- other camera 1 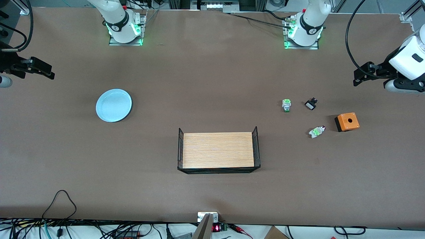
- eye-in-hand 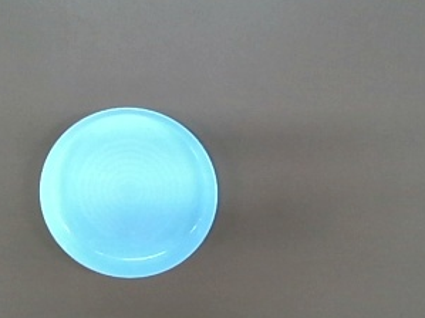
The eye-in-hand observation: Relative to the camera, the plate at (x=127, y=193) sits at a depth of 59 centimeters.
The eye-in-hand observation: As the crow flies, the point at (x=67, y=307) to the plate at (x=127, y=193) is 15 centimeters.
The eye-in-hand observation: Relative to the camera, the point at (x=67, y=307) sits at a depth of 62 centimeters.
